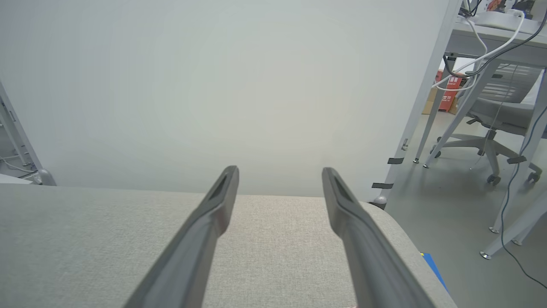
Would you say the spot at pixel (458, 165) or the spot at pixel (272, 22) is farther from the camera? -> spot at pixel (458, 165)
Need depth of the spot at pixel (269, 99) from the camera. (in centimeters) Just the number. -> 53.9
Which object lies further away from the lens, the spot at pixel (168, 22) or the spot at pixel (328, 267)? -> spot at pixel (168, 22)
Looking at this photo, what's the depth of the spot at pixel (319, 43) in centimeters? Just the number. -> 47.3
From this vantage point, how far off is the spot at pixel (385, 292) in centimeters? Just the number. -> 5.4
How far is it from the spot at pixel (269, 99) over to the spot at pixel (328, 267) in centimeters? Just the number. -> 39.4
